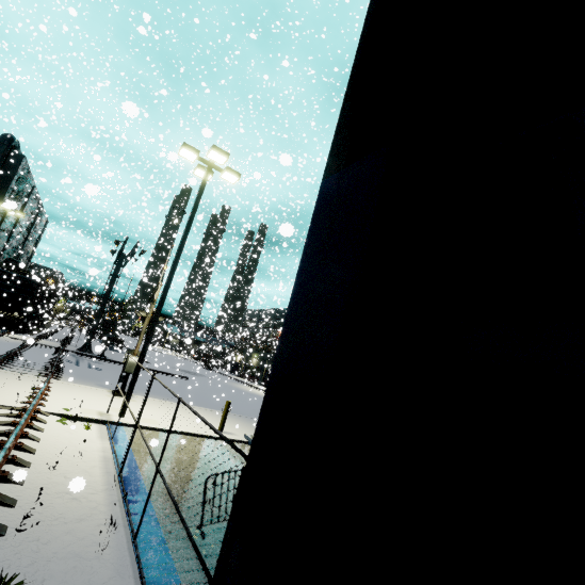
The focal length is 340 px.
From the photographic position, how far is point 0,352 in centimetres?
1772

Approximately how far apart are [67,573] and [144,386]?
18.3m

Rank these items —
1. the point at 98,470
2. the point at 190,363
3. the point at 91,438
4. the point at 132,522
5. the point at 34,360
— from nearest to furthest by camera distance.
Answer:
1. the point at 132,522
2. the point at 98,470
3. the point at 91,438
4. the point at 34,360
5. the point at 190,363

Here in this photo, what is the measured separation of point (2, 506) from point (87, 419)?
5.77 meters

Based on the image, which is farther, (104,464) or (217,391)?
(217,391)

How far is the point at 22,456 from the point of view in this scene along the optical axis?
253 inches

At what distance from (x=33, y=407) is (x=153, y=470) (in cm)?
435

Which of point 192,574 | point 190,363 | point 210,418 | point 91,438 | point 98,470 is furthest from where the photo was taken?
point 190,363

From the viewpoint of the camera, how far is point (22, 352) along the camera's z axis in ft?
64.9

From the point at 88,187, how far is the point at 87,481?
5.63m

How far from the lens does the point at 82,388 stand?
14.0 m

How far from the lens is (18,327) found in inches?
1140

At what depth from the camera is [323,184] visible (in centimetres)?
377

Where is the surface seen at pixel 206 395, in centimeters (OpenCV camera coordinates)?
(-635, 741, 2438)

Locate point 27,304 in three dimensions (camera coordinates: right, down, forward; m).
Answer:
(-23.19, 0.99, 28.93)

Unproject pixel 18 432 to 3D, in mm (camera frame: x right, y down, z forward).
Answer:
(-5950, 3006, 7197)

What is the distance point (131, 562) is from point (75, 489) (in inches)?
107

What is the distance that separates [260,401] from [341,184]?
29.8 meters

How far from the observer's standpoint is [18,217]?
35.3m

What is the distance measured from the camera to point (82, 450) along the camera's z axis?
7.88 meters

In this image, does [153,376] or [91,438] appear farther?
[91,438]

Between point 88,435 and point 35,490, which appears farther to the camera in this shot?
point 88,435

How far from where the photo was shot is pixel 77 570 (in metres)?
4.10
